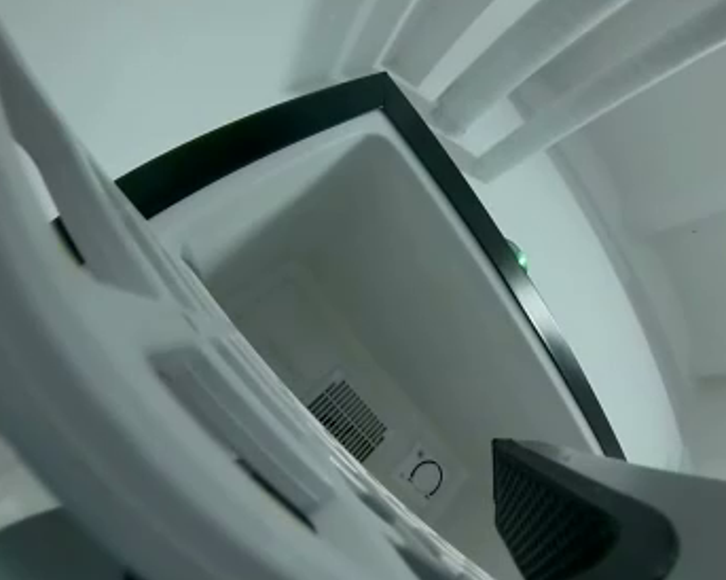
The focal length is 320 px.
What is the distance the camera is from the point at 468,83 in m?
0.800

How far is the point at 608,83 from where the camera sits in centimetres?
53.5

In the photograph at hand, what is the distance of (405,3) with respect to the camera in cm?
68.5

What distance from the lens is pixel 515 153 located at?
2.701ft

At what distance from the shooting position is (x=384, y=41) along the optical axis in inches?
31.91

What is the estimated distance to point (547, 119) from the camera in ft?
2.339

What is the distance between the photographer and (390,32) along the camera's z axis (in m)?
0.789

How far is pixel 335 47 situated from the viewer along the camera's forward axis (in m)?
0.712

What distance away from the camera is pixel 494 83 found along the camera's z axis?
0.755 meters
